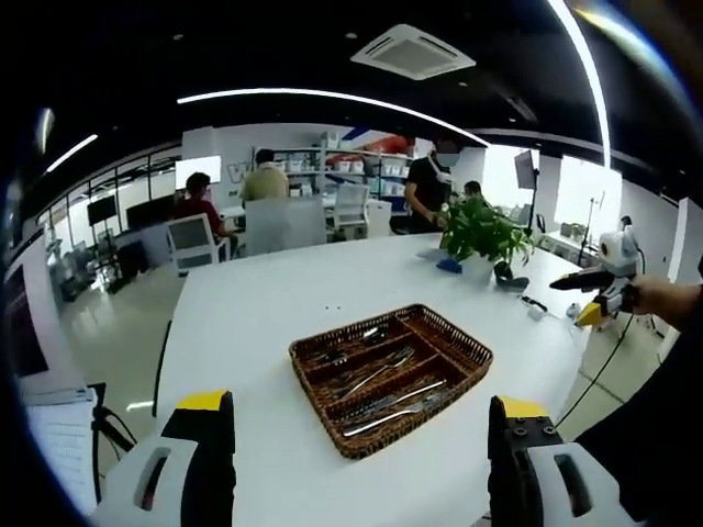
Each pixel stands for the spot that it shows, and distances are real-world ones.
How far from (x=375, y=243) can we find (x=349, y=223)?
1651mm

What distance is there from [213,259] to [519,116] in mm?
5233

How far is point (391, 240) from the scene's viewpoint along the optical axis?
1.311 m

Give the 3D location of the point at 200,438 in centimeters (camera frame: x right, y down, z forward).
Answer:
(-6.3, 5.9, 5.7)

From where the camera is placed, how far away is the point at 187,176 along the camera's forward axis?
188.7cm

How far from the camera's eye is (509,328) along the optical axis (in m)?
0.576

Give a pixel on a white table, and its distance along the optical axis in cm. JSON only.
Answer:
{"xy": [253, 318], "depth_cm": 58.5}

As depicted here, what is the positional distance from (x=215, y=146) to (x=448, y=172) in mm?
4779

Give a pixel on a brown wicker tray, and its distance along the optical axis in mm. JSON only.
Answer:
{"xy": [313, 401], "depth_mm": 337}

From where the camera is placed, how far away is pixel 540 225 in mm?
2486

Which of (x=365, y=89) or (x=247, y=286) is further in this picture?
(x=365, y=89)

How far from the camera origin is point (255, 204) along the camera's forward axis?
43.87 inches

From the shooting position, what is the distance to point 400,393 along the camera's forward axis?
1.283 ft

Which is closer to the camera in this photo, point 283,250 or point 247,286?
point 247,286

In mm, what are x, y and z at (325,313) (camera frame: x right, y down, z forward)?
(-109, 79, 629)

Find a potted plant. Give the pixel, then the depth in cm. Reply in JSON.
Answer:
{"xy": [483, 231], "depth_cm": 70.4}

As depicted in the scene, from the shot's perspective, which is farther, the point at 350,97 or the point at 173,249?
the point at 350,97

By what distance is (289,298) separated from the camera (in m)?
0.697

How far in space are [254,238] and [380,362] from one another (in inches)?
39.07

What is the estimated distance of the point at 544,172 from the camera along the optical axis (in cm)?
340.4
